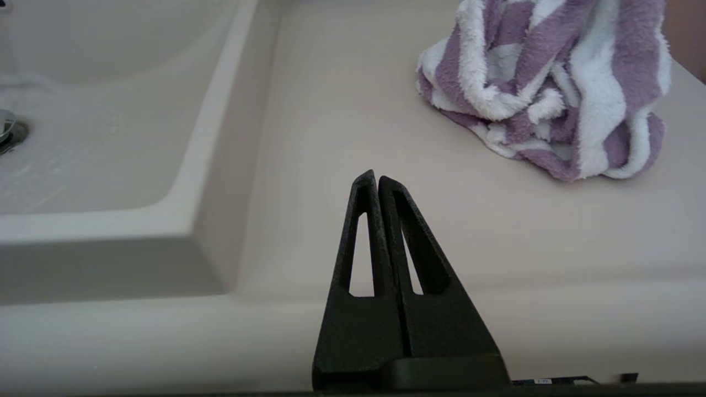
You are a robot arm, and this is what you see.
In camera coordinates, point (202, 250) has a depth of 0.160 m.
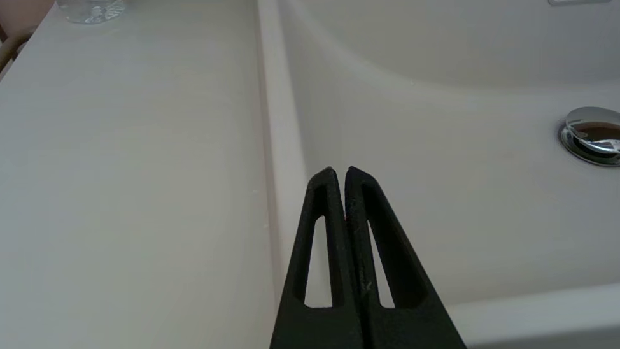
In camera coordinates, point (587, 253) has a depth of 0.288 m.
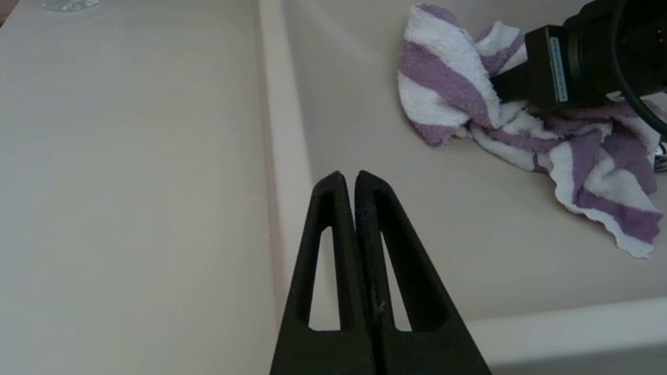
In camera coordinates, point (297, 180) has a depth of 0.186 m.
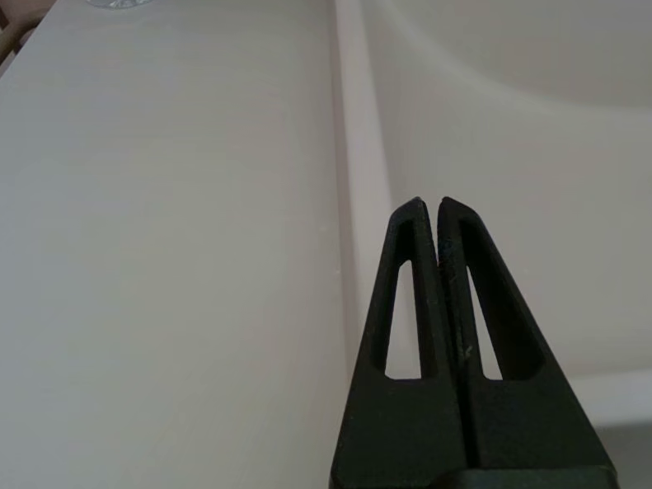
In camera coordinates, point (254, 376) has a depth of 0.220 m.
